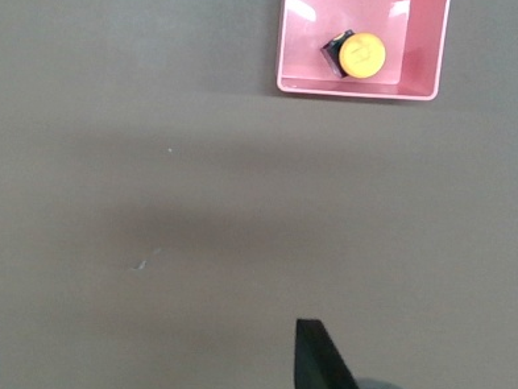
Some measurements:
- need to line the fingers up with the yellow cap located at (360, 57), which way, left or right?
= right
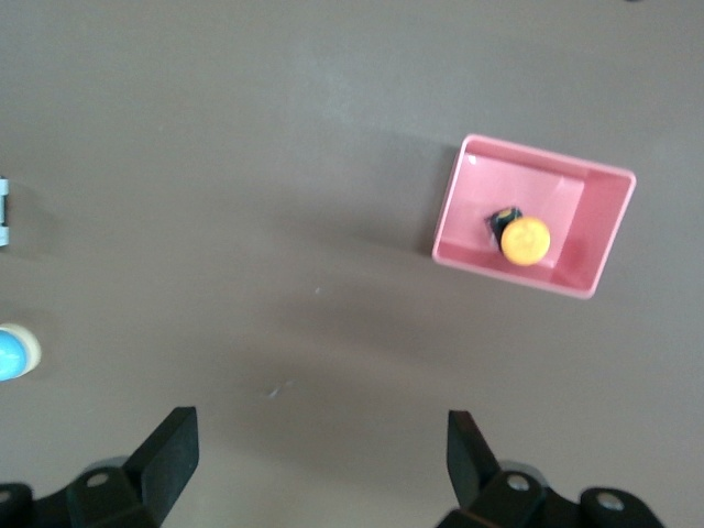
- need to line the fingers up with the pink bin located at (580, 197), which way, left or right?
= right
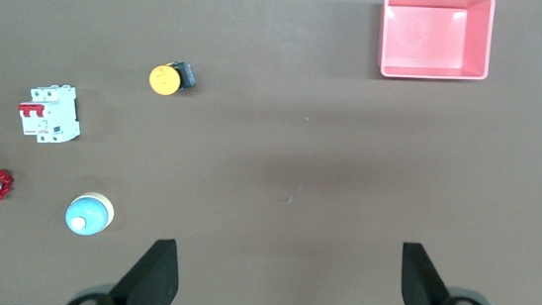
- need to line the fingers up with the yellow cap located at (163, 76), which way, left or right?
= left
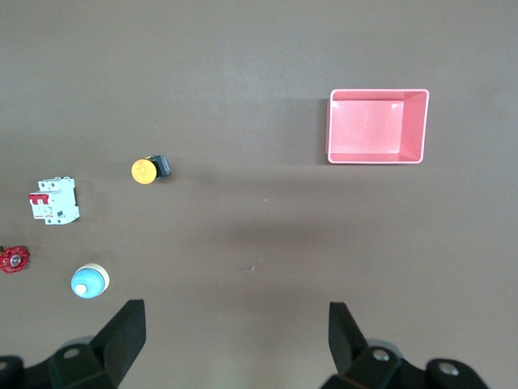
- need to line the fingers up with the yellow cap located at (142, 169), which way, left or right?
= left
